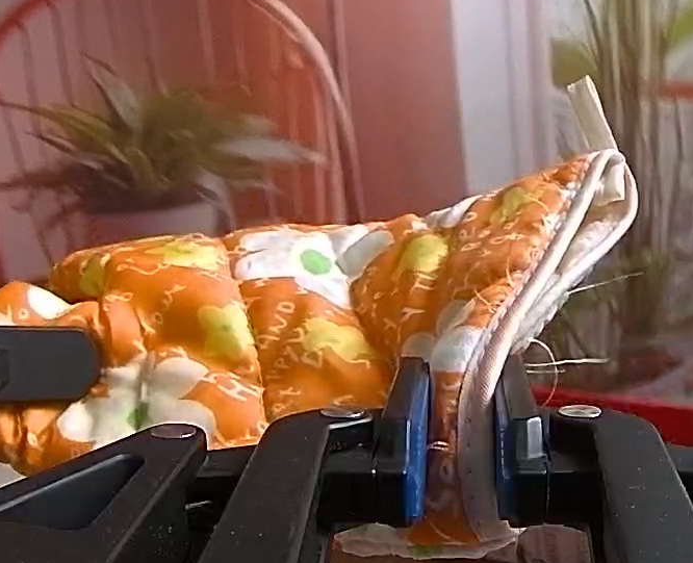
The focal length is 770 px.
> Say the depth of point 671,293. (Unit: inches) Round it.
35
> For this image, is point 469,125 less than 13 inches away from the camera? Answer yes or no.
No
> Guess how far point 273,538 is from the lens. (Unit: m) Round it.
0.07
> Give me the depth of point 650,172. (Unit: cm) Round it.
82
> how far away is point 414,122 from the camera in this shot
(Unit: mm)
788
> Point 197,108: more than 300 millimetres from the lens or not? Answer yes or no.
Yes
